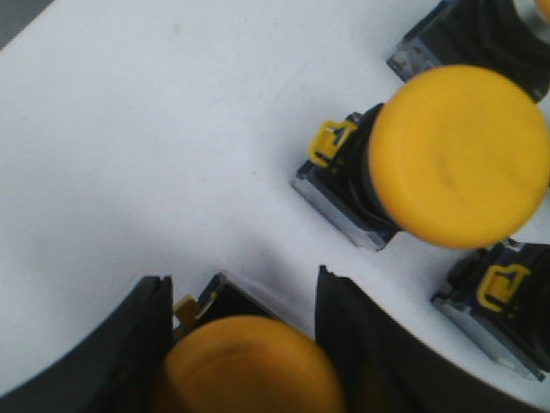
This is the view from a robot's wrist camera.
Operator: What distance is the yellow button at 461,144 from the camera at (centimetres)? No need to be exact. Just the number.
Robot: 10
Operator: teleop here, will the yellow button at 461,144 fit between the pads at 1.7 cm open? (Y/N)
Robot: N.
